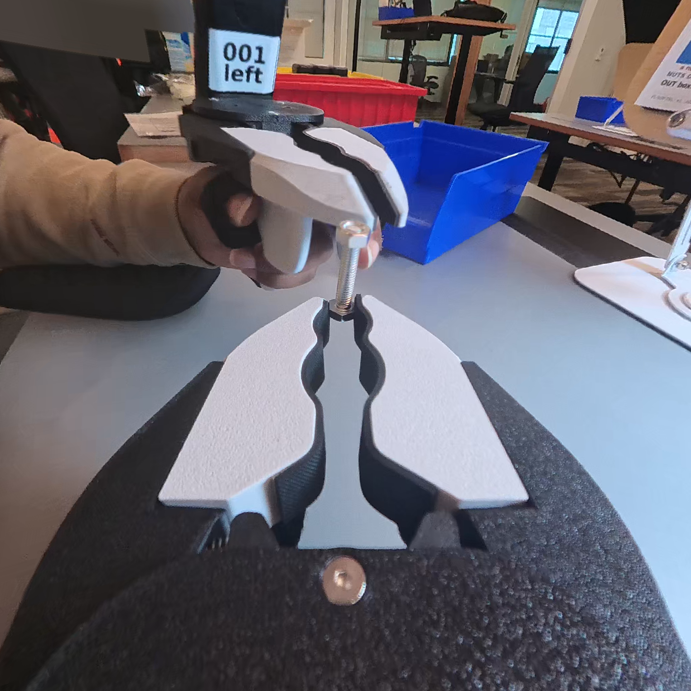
Which is the more distant of point 282,323 and point 330,131? Answer in a sentence. Point 330,131, it's more distant.
Estimate the real-world distance between point 282,323 and point 45,430. Tell me briefly. Just about 0.203 metres.
Depth reading at point 529,364? Tell me briefly. Estimated at 0.293 metres.
What's the camera's distance to point 45,430? Answer in a sentence. The camera is 0.221 metres from point 45,430.
